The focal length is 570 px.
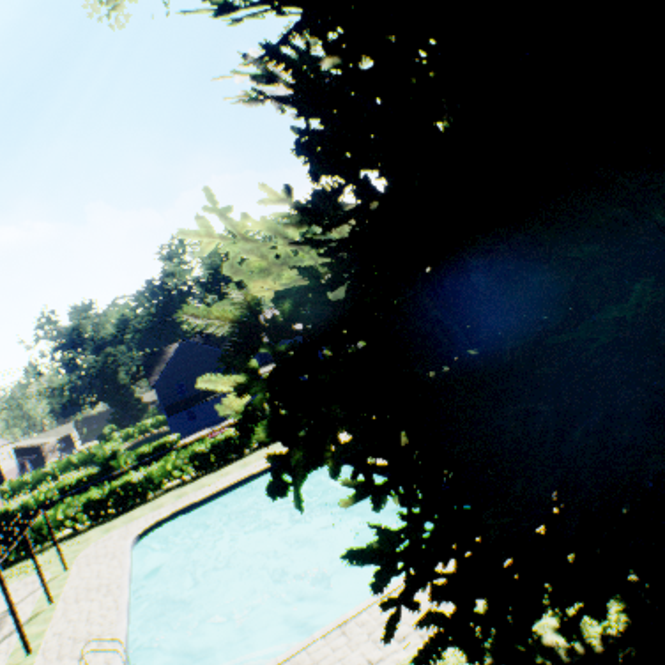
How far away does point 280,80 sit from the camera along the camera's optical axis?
7.95 meters

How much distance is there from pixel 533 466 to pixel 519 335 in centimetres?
203

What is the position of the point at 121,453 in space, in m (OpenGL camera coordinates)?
(-18.95, -10.91, -54.45)

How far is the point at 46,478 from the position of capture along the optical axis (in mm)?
79165

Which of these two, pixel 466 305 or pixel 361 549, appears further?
pixel 466 305

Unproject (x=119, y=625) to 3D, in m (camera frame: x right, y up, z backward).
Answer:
(-6.22, -8.68, -18.07)

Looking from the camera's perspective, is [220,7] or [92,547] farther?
[92,547]

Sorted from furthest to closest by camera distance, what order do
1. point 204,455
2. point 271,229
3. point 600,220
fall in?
point 204,455 > point 271,229 > point 600,220

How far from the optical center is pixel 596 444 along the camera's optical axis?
15.3 feet

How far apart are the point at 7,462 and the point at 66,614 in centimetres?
7317

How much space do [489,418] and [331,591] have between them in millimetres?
15534

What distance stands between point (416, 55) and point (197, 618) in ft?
73.8

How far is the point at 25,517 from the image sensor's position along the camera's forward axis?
84.4 ft

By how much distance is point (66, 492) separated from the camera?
170 feet

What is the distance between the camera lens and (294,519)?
103 feet

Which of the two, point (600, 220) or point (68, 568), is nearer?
point (600, 220)

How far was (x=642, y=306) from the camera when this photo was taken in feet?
15.8

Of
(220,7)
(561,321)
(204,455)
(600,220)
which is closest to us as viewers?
(600,220)

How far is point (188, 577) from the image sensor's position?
2935 centimetres

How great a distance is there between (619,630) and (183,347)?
69.9 metres

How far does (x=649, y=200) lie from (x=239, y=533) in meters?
31.2

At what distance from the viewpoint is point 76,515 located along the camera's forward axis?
36487 mm

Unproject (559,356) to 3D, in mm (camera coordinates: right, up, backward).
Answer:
(2520, -255, -6035)
